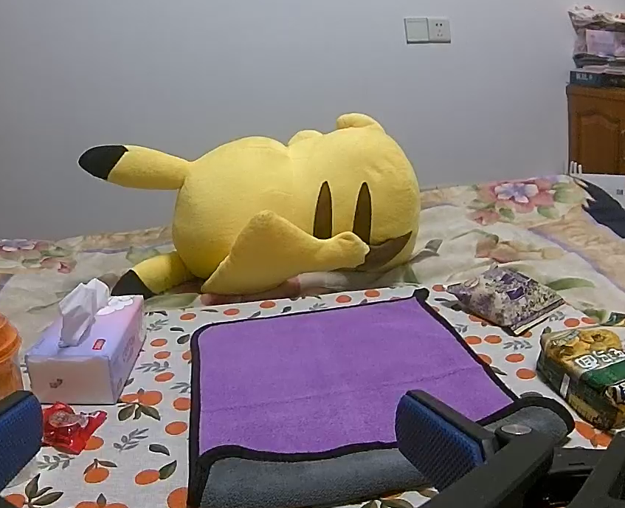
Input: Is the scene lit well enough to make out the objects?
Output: Yes, the scene is lit well enough for the objects to be seen clearly.
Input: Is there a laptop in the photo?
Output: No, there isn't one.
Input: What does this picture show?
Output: A large yellow plush toy lies on a floral-covered bed behind a surface with an orange-print cloth, a purple towel, a tissue pack and some packaged snacks, with gripper fingers at the bottom edge.
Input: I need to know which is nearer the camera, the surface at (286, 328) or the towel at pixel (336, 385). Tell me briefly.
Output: The towel at pixel (336, 385) sits closer.
